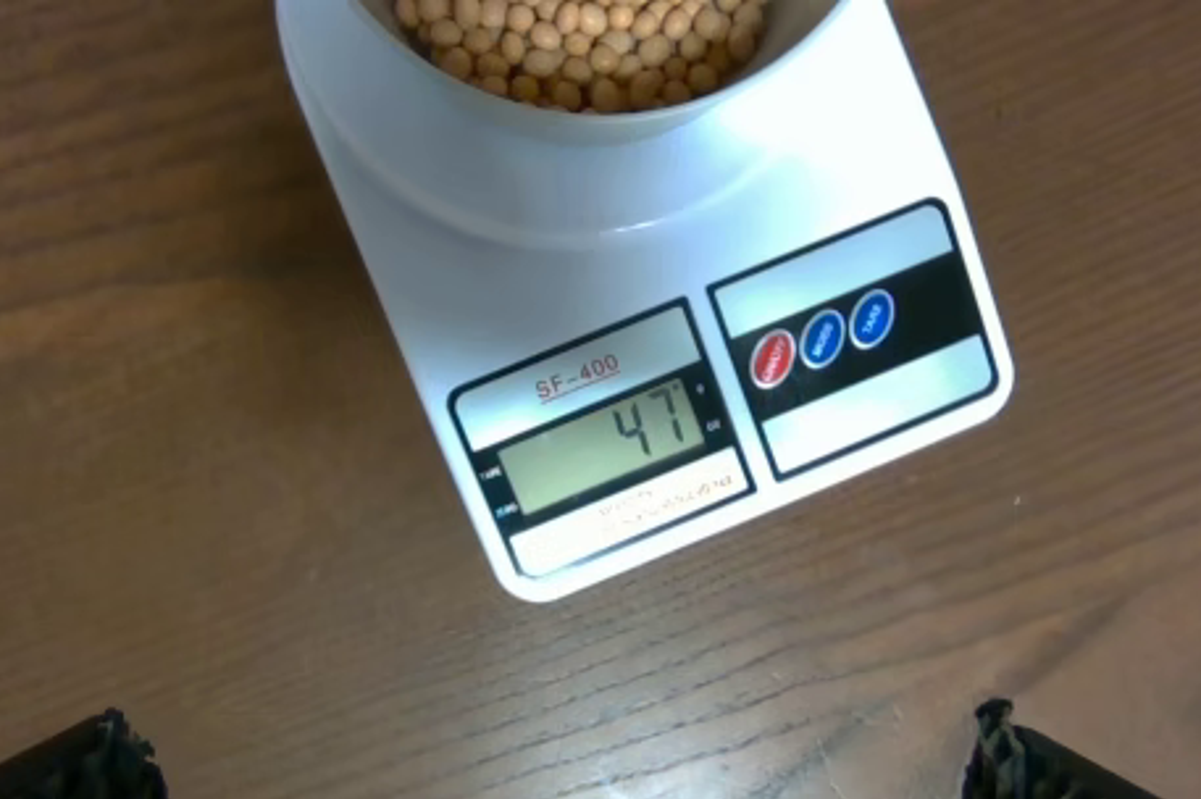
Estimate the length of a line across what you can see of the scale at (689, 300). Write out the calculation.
Real size ≈ 15.0 cm
Opposite edges: (387, 313), (921, 99)
Size in the image = √((921 - 387)² + (313 - 99)²) = 575 px
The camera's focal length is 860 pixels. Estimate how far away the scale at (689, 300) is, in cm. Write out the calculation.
Distance from the camera = focal length × real size / size in the image = 860 × 15.0 / 575 = 22.4 cm
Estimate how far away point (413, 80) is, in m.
0.20
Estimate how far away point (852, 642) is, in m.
0.24
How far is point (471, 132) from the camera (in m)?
0.20
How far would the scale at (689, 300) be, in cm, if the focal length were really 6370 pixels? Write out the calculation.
Distance from the camera = focal length × real size / size in the image = 6370 × 15.0 / 575 = 166.2 cm
